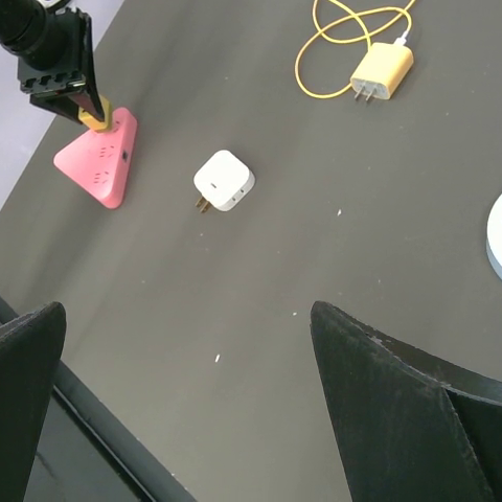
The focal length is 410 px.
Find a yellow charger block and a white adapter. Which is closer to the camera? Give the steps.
Yellow charger block: at (387, 63), depth ≈ 39.4 cm
White adapter: at (224, 180), depth ≈ 46.5 cm
Comparison: 39.4 < 46.5
Closer: yellow charger block
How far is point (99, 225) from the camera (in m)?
0.581
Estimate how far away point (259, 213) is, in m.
0.443
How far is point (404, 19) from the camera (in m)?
0.427
